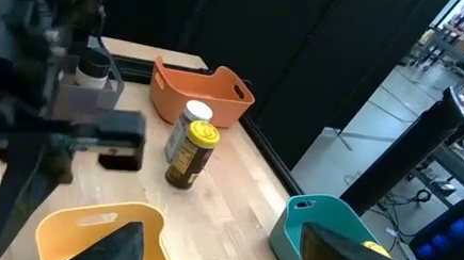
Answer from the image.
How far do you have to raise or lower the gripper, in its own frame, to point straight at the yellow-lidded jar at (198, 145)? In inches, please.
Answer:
Down 3.1 in.
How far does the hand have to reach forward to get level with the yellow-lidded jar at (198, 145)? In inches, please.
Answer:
Around 15.3 in.
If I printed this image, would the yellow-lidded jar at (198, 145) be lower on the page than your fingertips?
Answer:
No.
